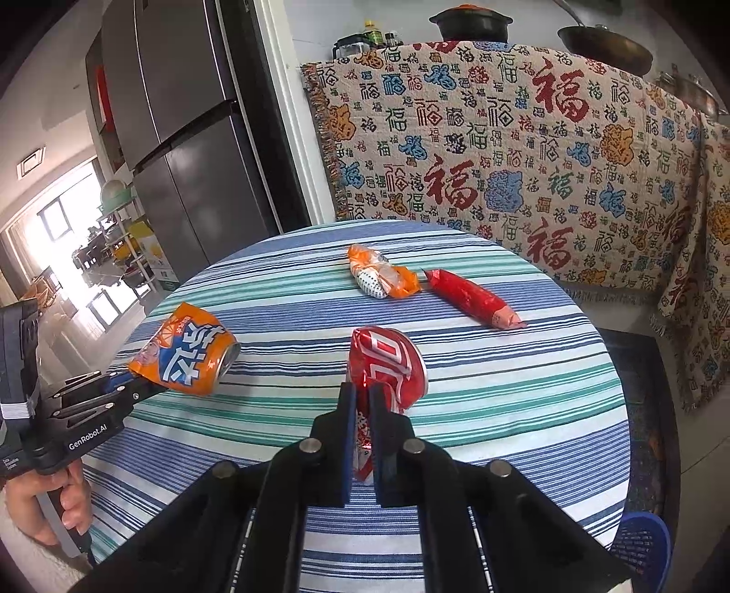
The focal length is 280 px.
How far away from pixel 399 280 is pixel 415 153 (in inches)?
15.14

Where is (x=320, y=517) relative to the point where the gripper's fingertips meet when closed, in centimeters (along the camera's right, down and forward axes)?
(-2.8, 10.1, 2.5)

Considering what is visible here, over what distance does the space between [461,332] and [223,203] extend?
2.665ft

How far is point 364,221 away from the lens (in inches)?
19.14

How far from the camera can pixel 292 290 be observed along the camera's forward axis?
35.7 centimetres

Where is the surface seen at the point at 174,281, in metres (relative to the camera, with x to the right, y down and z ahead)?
(-1.126, -0.207, 1.419)

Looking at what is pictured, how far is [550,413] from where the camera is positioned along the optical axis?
0.177 metres

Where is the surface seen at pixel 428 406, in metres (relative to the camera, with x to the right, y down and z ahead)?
(0.053, 0.072, 0.208)

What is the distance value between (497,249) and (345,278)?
0.724 feet

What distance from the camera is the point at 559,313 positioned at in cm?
25.1

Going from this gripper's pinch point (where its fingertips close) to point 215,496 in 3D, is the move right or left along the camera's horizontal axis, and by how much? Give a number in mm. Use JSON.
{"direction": "left", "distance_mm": 37}

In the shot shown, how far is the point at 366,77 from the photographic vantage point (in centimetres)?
42.0

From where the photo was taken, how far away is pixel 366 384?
12.5 cm

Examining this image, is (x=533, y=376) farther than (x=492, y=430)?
Yes

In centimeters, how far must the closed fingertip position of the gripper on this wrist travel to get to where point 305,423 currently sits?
10.8

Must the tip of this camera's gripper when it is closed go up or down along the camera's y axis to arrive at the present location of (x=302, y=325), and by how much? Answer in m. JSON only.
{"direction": "up", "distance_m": 0.025}

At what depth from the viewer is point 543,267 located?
561 mm

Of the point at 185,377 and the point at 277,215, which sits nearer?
the point at 185,377

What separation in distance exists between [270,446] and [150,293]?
2.081 metres

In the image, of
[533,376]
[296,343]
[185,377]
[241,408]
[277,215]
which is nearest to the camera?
[185,377]

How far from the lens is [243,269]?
1.405 ft

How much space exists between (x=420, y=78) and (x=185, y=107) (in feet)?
2.238

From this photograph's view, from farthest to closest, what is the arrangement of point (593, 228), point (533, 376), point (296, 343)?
point (593, 228), point (296, 343), point (533, 376)

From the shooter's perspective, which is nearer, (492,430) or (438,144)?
(492,430)

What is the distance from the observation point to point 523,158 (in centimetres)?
42.5

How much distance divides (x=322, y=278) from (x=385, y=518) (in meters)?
0.293

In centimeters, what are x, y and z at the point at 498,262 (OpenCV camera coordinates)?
(18.3, -6.9, 33.5)
